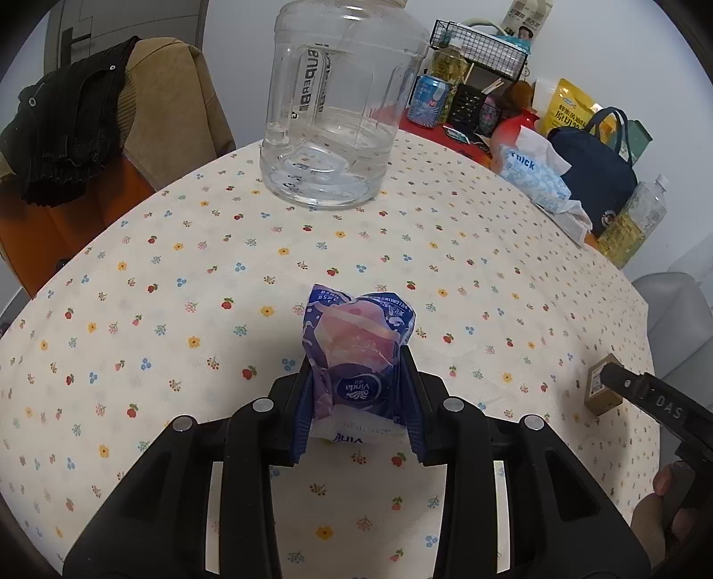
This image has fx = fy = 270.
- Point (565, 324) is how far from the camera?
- 21.0 cm.
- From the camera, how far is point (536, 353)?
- 18.2 cm.
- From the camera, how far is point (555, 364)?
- 18.0 cm.
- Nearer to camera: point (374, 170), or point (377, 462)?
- Point (377, 462).
